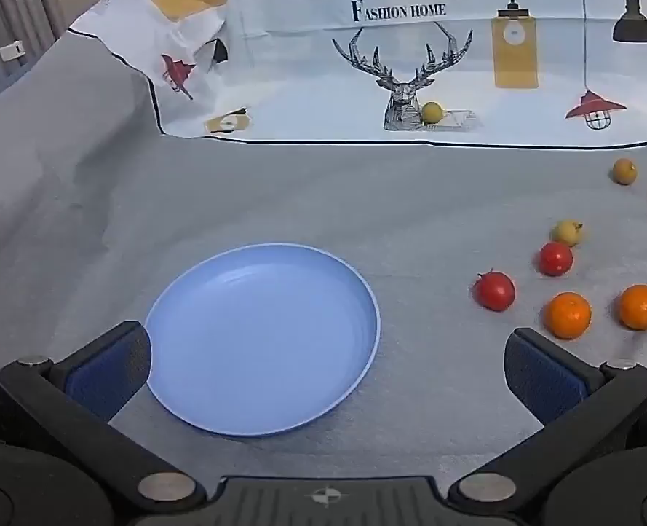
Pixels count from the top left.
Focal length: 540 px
farther target (point 113,134, point 224,61): point 224,61
point 75,171 depth: 50.9 cm
closer one (point 602,258, point 320,133): point 602,258
camera-to-point 126,272 distance: 52.6 cm
point 405,160 distance from lens: 60.3 cm
